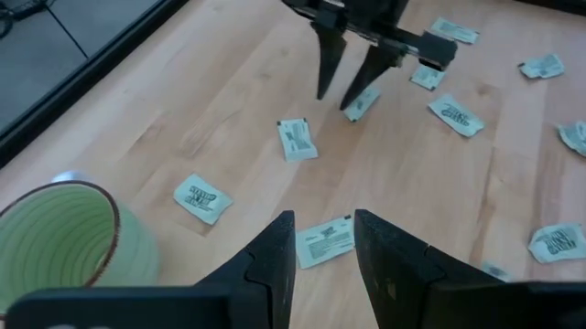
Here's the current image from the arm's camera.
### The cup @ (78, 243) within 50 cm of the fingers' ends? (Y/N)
Y

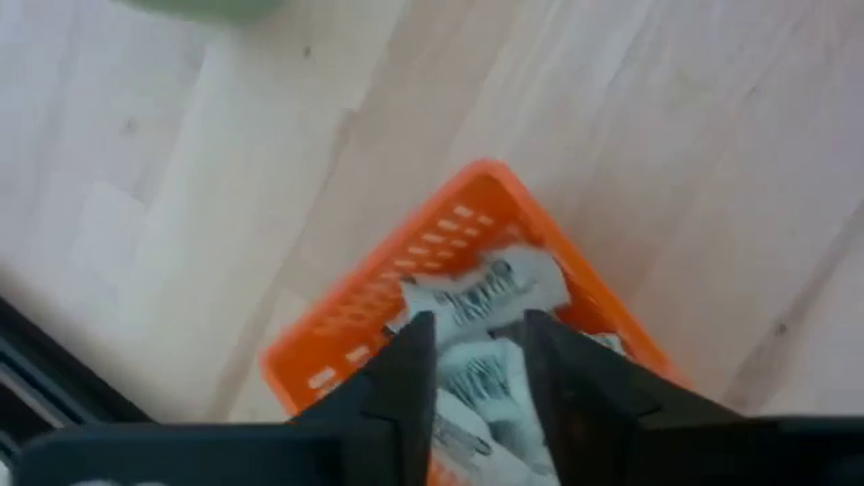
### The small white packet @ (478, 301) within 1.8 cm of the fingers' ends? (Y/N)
N

